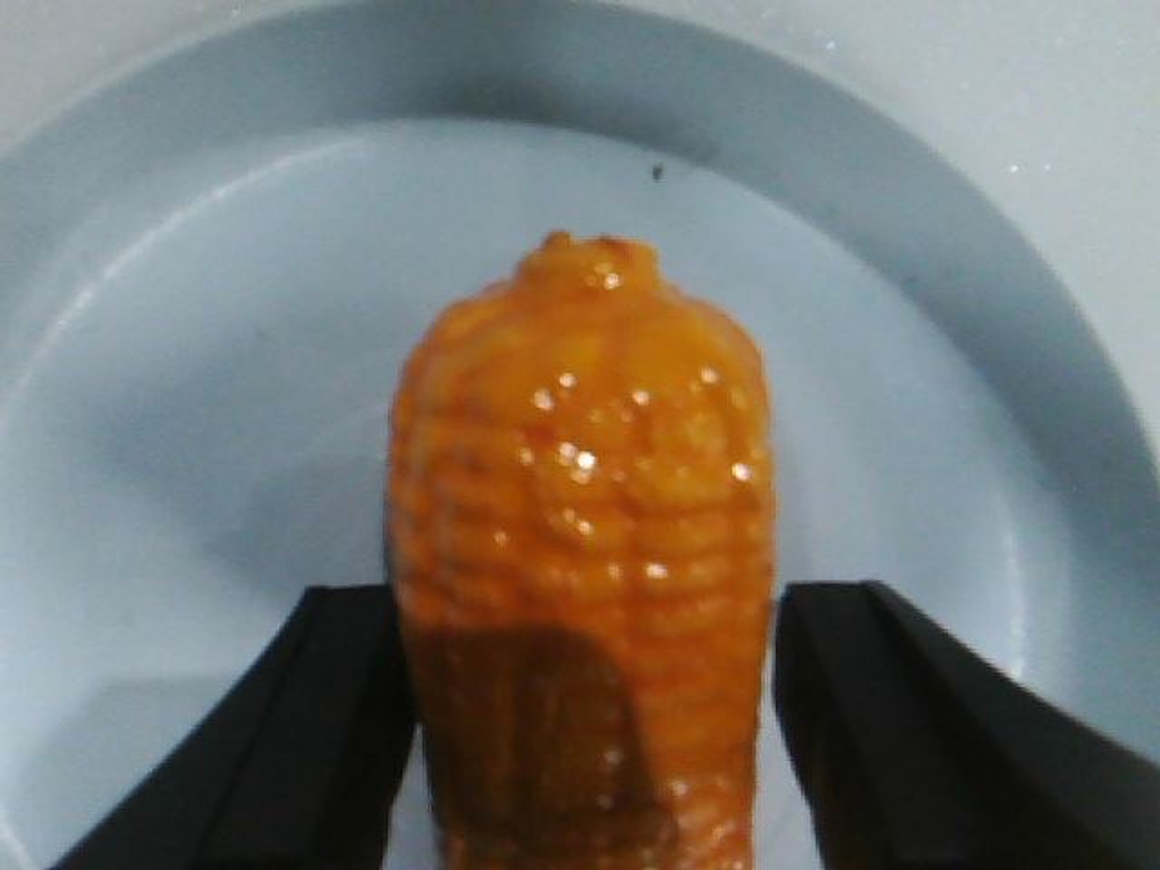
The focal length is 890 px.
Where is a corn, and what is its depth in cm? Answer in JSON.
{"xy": [582, 466], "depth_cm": 9.0}
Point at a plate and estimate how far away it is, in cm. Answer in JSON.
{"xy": [240, 227], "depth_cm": 12.1}
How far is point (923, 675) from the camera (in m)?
0.092
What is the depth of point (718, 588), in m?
0.095
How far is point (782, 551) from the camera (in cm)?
13.4
